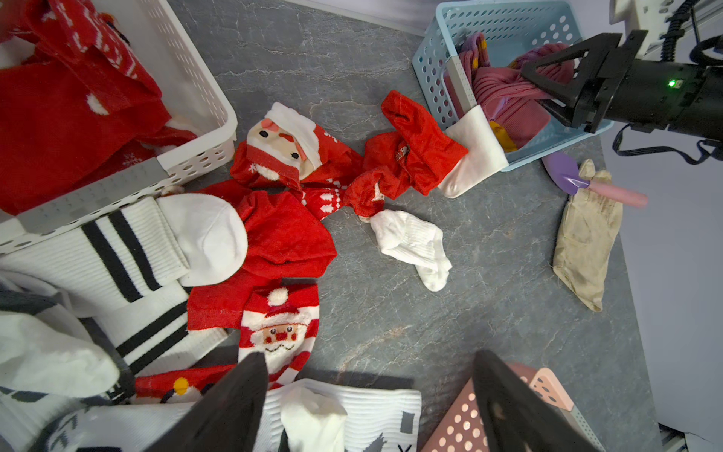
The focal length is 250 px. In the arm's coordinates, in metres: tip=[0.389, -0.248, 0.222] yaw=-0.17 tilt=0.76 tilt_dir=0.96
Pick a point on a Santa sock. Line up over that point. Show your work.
Santa sock: at (279, 321)
Where the gripper would land: (298, 311)
Error right in the image ≈ -0.018 m
Error up in the image ≈ -0.008 m
Image right, in the arm's axes = (cos(yaw), sin(yaw)) = (cos(-0.17), sin(-0.17)) = (0.986, -0.169)
Image up, in the arm's axes = (-sin(yaw), cos(yaw)) = (0.169, 0.986)
Move = error right × image right + error up × image up = -0.018 × (0.986, -0.169) + (-0.008) × (0.169, 0.986) = (-0.019, -0.005) m
New position = tip + move = (0.389, -0.248) + (-0.019, -0.005) = (0.370, -0.253) m
Length of the move = √((-0.019)² + (-0.005)²) = 0.01965 m
Lined up before moving (within 0.02 m)? 0.01965 < 0.02, so yes
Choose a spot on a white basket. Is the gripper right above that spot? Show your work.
White basket: at (194, 99)
Where the gripper would land: (298, 311)
Error right in the image ≈ -0.116 m
Error up in the image ≈ 0.203 m
Image right, in the arm's axes = (cos(yaw), sin(yaw)) = (cos(-0.17), sin(-0.17)) = (0.986, -0.169)
Image up, in the arm's axes = (-sin(yaw), cos(yaw)) = (0.169, 0.986)
Move = error right × image right + error up × image up = -0.116 × (0.986, -0.169) + 0.203 × (0.169, 0.986) = (-0.080, 0.220) m
New position = tip + move = (0.389, -0.248) + (-0.080, 0.220) = (0.309, -0.028) m
Length of the move = √((-0.080)² + 0.220²) = 0.234 m
Lined up (within 0.02 m)? 0.234 ≥ 0.02, so no
